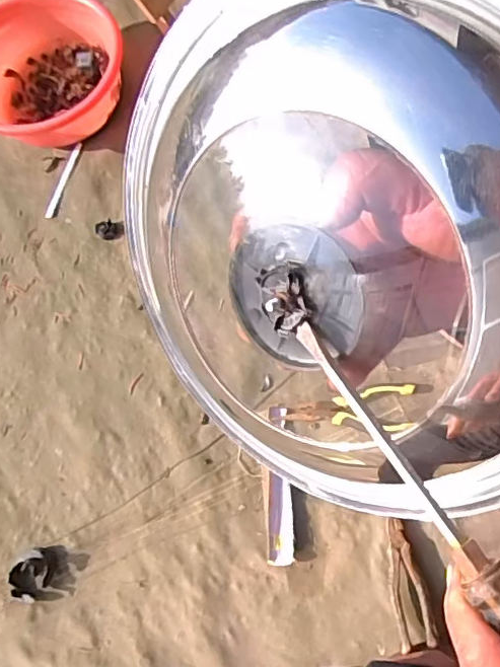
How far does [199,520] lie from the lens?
74.9 cm

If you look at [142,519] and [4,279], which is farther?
[4,279]

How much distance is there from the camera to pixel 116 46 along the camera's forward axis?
0.94 meters

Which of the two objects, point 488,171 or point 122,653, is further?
point 122,653

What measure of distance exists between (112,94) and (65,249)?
0.25m

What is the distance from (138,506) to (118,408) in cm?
13.8

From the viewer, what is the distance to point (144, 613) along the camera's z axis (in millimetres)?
728

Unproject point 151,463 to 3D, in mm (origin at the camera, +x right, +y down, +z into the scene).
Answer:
(-128, 179, 788)

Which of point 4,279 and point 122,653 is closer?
point 122,653

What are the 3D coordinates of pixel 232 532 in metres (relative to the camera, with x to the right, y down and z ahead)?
(-0.019, 0.262, 0.739)

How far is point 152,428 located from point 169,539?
15.0 centimetres

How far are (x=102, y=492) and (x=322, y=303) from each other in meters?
0.62

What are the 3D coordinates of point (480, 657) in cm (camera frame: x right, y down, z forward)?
(8.6, 12.2, 19.8)

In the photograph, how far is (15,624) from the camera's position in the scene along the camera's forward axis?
0.74 meters

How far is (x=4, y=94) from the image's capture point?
3.292ft

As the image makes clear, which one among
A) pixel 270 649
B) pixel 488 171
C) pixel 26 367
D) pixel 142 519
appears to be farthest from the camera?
pixel 26 367

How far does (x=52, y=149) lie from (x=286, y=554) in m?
0.72

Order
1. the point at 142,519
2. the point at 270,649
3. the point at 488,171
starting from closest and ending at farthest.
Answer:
1. the point at 488,171
2. the point at 270,649
3. the point at 142,519

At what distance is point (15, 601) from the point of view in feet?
2.48

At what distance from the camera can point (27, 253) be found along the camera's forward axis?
922 mm

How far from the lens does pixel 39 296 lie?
89.0 cm

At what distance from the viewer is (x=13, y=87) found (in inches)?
39.53

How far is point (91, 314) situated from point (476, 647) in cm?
74.8
